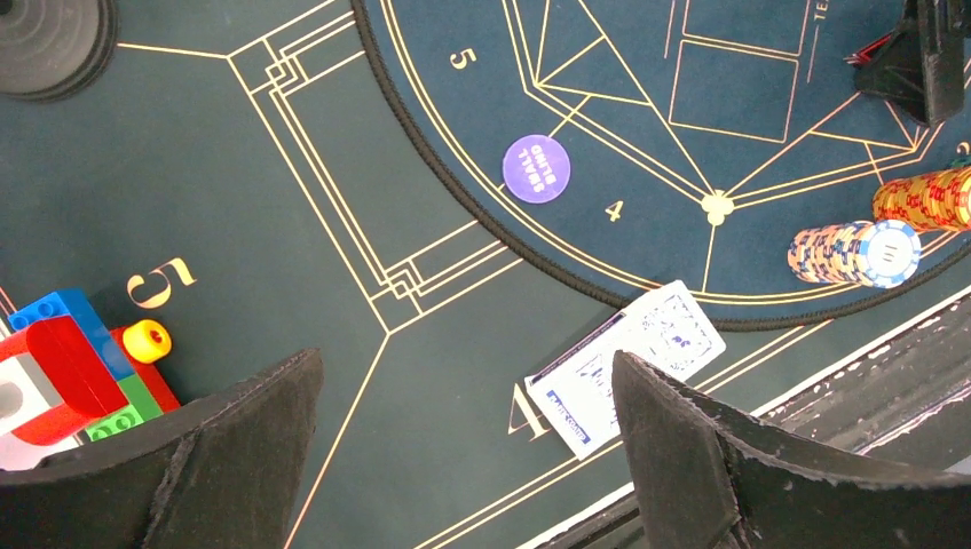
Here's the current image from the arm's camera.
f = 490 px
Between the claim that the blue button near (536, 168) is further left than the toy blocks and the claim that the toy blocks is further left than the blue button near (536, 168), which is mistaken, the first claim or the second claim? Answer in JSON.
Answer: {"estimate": "the first claim"}
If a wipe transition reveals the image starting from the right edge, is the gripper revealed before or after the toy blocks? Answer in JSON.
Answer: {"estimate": "before"}
